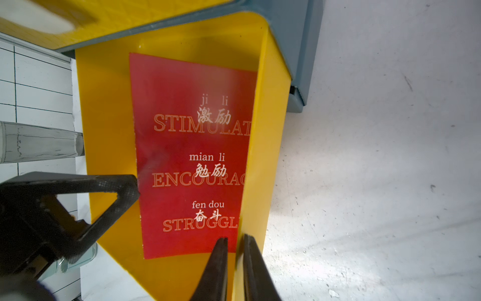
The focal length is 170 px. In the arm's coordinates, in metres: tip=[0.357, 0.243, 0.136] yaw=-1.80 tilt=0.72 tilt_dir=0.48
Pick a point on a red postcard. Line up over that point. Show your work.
Red postcard: pixel (193, 101)
Spot straight below the gripper: (259, 226)
Error right in the picture ≈ -0.034 m
Error up in the picture ≈ 0.083 m
Picture right, in the arm's axes = (cos(yaw), sin(yaw)) = (cos(-1.80), sin(-1.80)) = (-0.227, -0.974)
Picture up, in the arm's axes = (-sin(yaw), cos(yaw)) = (0.974, -0.227)
Move = error right × picture right + error up × picture up = -0.034 × (-0.227, -0.974) + 0.083 × (0.974, -0.227) = (0.089, 0.014) m
New position = tip + move = (0.357, 0.243) + (0.089, 0.014) = (0.446, 0.257) m
Distance to move = √(0.089² + 0.014²) = 0.090 m
Lined up before moving (within 0.02 m)? 0.090 ≥ 0.02, so no
